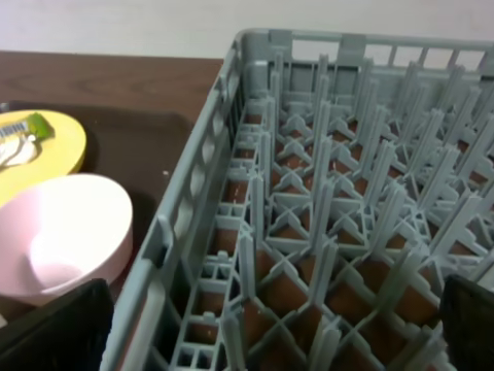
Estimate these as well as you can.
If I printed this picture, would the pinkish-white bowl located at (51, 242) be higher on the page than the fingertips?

yes

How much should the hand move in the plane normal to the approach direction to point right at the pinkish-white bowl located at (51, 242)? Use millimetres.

198 millimetres to the left, 101 millimetres down

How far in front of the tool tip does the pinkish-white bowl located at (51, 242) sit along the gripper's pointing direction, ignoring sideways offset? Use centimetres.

17.7 centimetres

